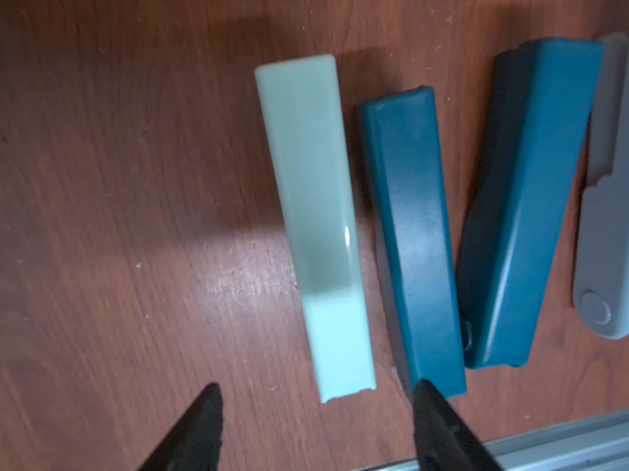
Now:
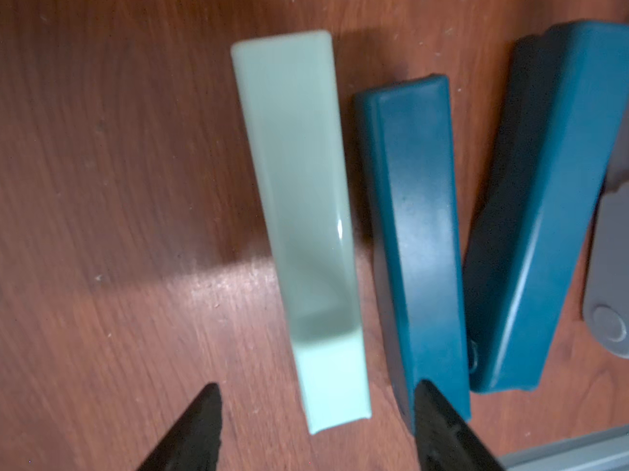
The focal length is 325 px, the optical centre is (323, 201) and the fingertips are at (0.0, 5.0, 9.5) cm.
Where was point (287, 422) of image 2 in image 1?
[301, 399]
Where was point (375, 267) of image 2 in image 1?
[378, 256]
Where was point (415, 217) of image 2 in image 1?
[408, 207]
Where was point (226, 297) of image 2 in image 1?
[246, 283]
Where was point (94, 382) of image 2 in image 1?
[132, 359]
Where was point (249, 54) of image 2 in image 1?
[268, 76]
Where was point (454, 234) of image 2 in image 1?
[444, 223]
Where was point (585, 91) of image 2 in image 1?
[553, 98]
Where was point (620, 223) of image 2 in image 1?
[601, 214]
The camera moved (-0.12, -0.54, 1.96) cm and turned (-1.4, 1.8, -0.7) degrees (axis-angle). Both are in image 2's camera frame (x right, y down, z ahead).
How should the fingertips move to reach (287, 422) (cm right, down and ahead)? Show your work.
Same point in image 1: (301, 399)
Lens distortion: small
With the camera's turn undone = (301, 399) rotated by (1.4, -1.8, 0.7) degrees = (289, 388)
Shift in y = 388 - 422 = -34 px
Pixels from centre = 388 - 201 = 187 px
Depth = (focal length × move down - pixels from centre × move ahead) / shift = (325 × (-0.54) - 187 × 1.96) / (-34) = (-175.5 - 366.52) / (-34) = -542.02 / (-34) = 15.9 cm
Right of the camera ≈ -1.8 cm
Down from the camera ≈ 10.1 cm
Offset = (right, down, depth) - fingertips = (-1.8, 10.1, 15.9) - (0.0, 5.0, 9.5) = (-1.8, 5.1, 6.4) cm
Between the fingers? no
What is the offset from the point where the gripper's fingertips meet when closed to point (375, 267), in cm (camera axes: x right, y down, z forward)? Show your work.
Same point in image 1: (378, 256)
Lens distortion: small
With the camera's turn undone = (378, 256) rotated by (1.4, -1.8, 0.7) degrees = (367, 248)
Shift in y = 248 - 267 = -19 px
Pixels from centre = 248 - 201 = 47 px
Depth = (focal length × move down - pixels from centre × move ahead) / shift = (325 × (-0.54) - 47 × 1.96) / (-19) = (-175.5 - 92.12) / (-19) = -267.62 / (-19) = 14.1 cm
Right of the camera ≈ 2.3 cm
Down from the camera ≈ 2.7 cm
Offset = (right, down, depth) - fingertips = (2.3, 2.7, 14.1) - (0.0, 5.0, 9.5) = (2.3, -2.3, 4.6) cm
Between the fingers? no
